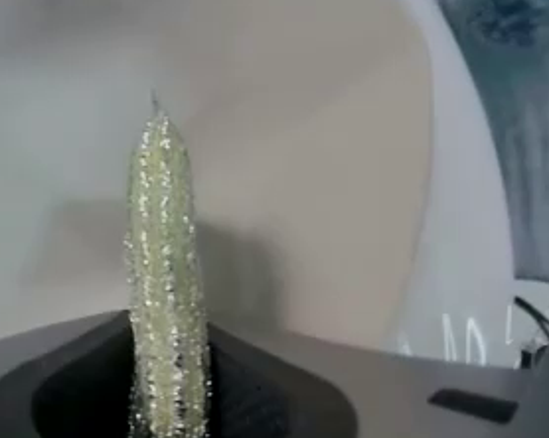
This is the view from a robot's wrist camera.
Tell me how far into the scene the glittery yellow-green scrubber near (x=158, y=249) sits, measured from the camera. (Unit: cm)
7.7cm.
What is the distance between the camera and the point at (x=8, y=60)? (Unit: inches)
4.1in.
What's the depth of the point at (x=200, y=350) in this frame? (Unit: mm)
81mm.
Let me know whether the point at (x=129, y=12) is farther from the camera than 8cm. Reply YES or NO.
YES.
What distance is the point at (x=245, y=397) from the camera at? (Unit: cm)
7.9cm.
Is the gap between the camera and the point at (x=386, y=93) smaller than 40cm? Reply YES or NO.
YES.
